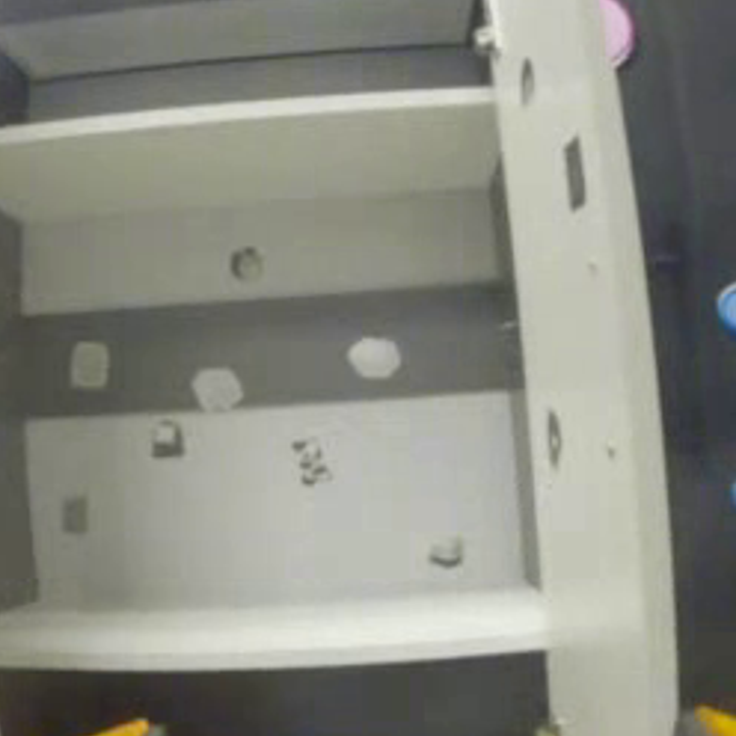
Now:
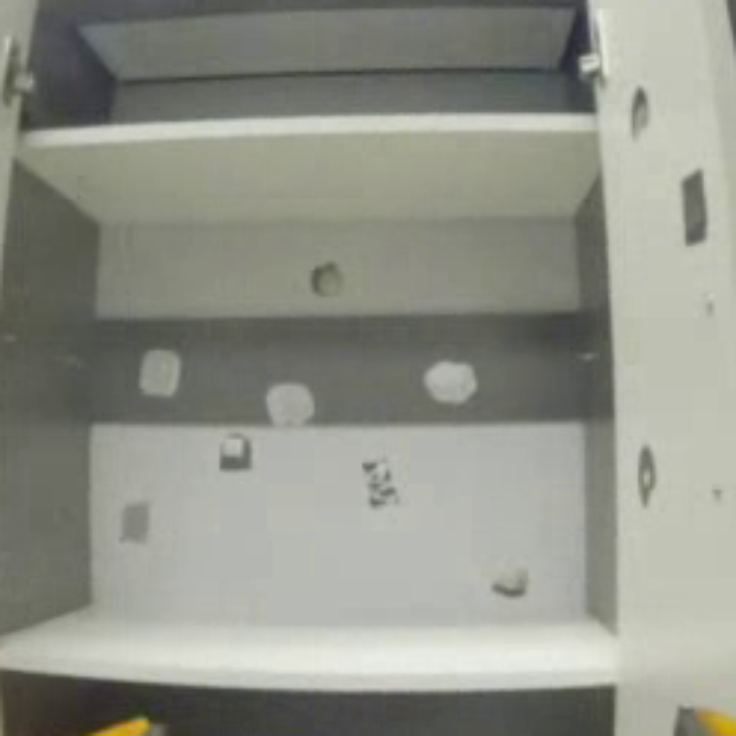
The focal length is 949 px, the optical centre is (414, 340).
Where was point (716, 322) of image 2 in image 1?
[601, 283]
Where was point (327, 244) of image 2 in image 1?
[245, 229]
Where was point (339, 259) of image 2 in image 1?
[257, 243]
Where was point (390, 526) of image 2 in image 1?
[323, 503]
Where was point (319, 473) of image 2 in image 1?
[250, 455]
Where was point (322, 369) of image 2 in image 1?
[247, 352]
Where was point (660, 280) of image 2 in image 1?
[553, 246]
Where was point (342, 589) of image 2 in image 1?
[282, 569]
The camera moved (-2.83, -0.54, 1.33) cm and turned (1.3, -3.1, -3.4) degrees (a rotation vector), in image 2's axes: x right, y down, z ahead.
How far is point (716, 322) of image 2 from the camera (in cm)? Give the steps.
In image 1: (601, 283)
Lens distortion: too large to triangulate
Depth by eye ~ 46.0 cm
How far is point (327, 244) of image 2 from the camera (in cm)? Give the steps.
In image 1: (245, 229)
Lens distortion: too large to triangulate
Depth by eye ~ 102.1 cm
